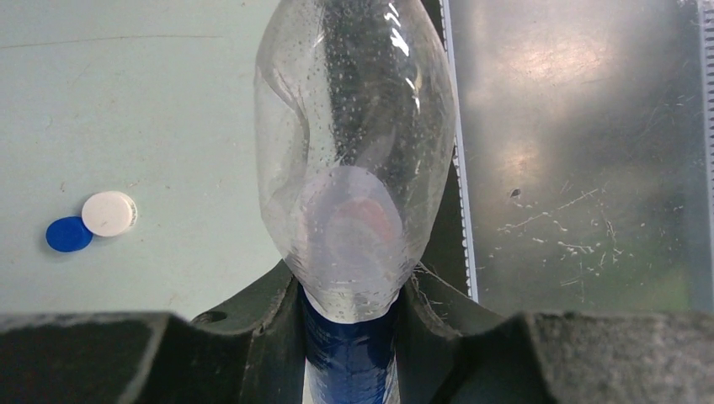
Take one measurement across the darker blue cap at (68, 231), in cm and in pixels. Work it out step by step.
Real size ≈ 2.9 cm
Opposite edges: (65, 218), (73, 250)
Size in pixels = √((73 − 65)² + (250 − 218)²) = 33 px
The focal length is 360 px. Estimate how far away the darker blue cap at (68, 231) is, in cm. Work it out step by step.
Distance from the camera = focal length × real size ÷ size in pixels = 360 × 2.9 ÷ 33 = 31.6 cm
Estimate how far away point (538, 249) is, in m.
0.408
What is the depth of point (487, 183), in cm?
39.1
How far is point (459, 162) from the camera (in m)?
0.383
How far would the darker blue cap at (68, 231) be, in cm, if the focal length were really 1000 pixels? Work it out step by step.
Distance from the camera = focal length × real size ÷ size in pixels = 1000 × 2.9 ÷ 33 = 87.9 cm
